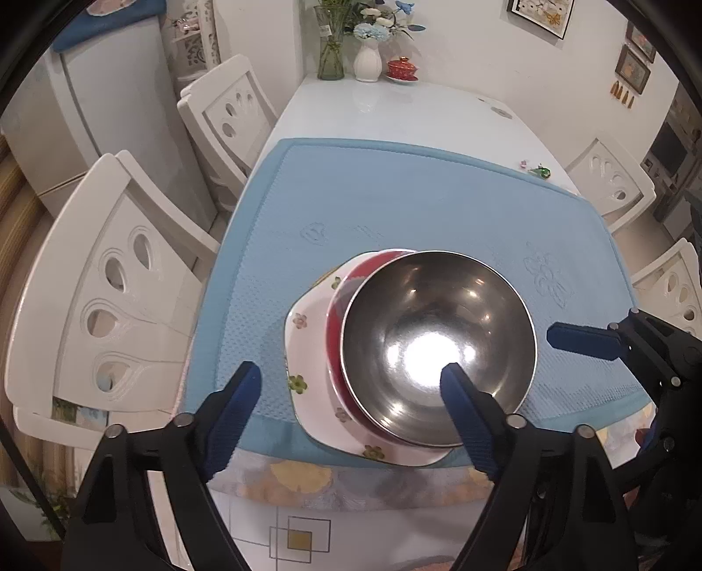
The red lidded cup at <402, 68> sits 563 millimetres from the camera.
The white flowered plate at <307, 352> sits 193 millimetres from the camera.
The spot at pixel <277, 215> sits 306 millimetres from the camera.
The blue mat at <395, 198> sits 329 millimetres from the camera.
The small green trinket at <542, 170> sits 417 millimetres from the camera.
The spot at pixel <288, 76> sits 530 millimetres from the camera.
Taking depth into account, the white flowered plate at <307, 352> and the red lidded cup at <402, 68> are 794 millimetres apart.
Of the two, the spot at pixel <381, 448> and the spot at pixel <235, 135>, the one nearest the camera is the spot at pixel <381, 448>.
